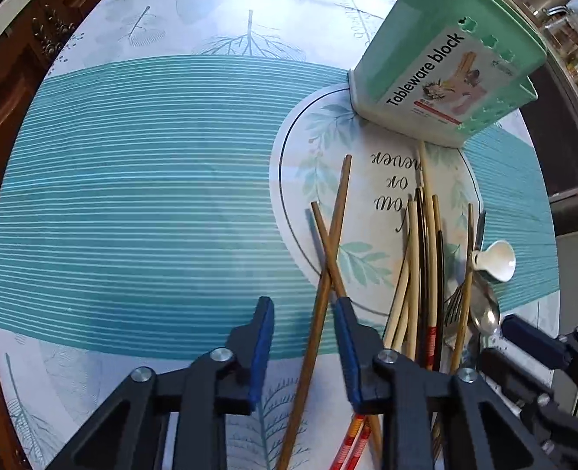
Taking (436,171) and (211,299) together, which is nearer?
(211,299)

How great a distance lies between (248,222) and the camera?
0.531 ft

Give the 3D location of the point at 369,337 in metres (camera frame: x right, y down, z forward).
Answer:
(0.030, 0.038, 0.092)

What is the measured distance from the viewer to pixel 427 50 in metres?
0.113

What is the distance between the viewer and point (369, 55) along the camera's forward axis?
0.167 m

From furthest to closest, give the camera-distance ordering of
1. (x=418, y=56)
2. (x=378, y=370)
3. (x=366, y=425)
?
(x=366, y=425), (x=418, y=56), (x=378, y=370)

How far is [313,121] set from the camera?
18.6cm

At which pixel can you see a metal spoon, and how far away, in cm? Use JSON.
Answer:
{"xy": [486, 313], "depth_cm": 18.2}

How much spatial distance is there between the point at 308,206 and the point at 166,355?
0.426 feet

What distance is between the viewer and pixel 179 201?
6.11 inches

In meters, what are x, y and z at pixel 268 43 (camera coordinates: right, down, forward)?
(-0.020, -0.172, 0.195)

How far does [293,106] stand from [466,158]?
180mm

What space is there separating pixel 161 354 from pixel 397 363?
0.428 ft

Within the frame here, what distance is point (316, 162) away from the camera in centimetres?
17.9

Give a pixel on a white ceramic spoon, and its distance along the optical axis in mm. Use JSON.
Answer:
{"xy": [497, 261], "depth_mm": 194}

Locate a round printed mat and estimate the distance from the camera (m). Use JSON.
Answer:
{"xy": [371, 187], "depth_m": 0.185}

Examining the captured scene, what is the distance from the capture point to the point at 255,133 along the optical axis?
17.4 cm

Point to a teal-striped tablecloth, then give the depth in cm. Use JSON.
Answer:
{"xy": [150, 205], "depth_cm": 15.1}

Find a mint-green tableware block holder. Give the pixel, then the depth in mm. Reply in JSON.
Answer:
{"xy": [445, 62], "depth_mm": 116}

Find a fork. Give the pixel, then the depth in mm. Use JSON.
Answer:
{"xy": [456, 305], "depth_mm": 179}

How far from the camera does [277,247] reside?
6.41 inches

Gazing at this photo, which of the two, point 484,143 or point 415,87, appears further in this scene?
point 484,143

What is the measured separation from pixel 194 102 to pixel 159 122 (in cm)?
3.0
